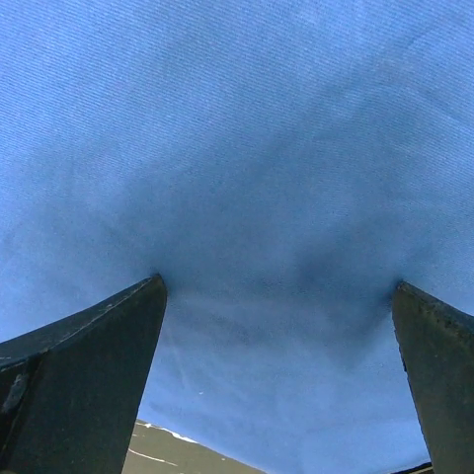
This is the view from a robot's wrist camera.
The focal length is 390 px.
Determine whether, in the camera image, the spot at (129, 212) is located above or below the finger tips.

Above

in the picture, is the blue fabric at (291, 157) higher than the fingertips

Yes

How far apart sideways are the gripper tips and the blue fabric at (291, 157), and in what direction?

0.5 centimeters right

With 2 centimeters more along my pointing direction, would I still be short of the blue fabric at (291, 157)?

No

